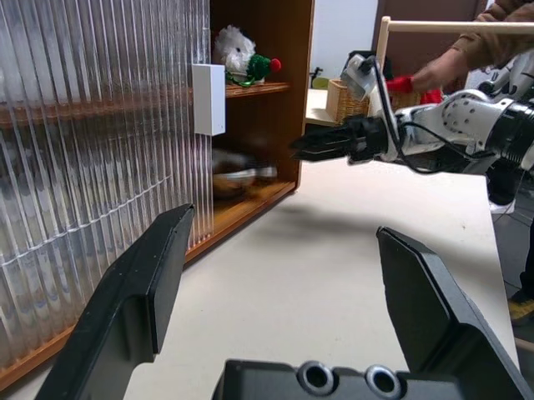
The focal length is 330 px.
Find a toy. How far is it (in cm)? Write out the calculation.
Pixel: (247, 67)
Opposite edges: (215, 40), (263, 78)
Span in pixels = sqrt((263 - 215)**2 + (78 - 40)**2) = 61 px
True span ~ 6.8 cm
Distance = focal length * true span / span in pixels = 330 * 6.8 / 61 = 36.8 cm
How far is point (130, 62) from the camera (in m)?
0.224
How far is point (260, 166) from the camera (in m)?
0.487
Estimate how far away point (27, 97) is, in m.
0.177
